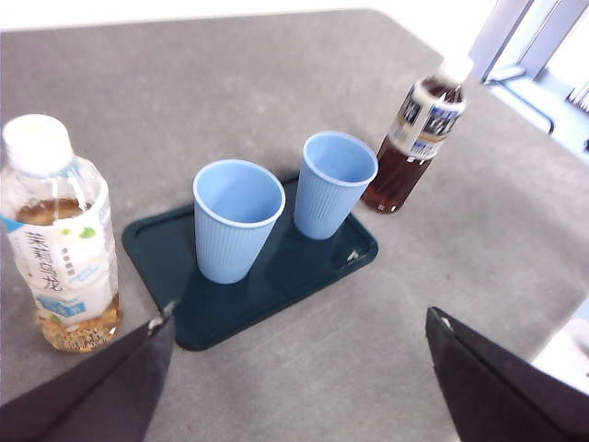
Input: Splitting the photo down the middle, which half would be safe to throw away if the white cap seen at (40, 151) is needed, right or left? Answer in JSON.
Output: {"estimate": "right"}
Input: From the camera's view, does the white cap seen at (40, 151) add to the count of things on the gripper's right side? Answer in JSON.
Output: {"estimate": "no"}
